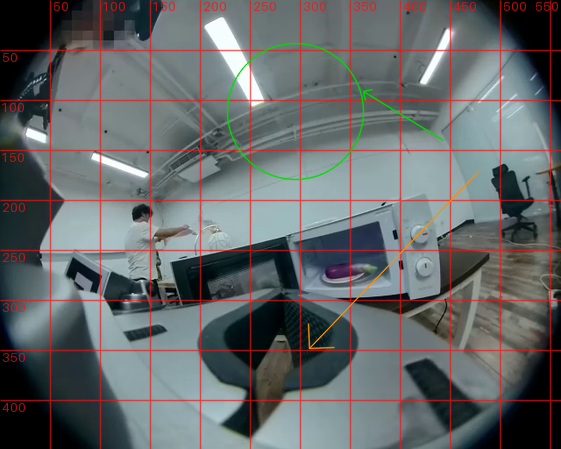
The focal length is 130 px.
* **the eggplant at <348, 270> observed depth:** 14.8 inches
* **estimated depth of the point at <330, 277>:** 16.0 inches
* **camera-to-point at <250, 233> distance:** 107.7 inches
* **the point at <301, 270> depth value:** 17.5 inches
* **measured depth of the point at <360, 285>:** 13.2 inches
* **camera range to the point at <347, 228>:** 13.3 inches
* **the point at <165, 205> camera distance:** 137.6 inches
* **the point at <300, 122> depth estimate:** 91.8 inches
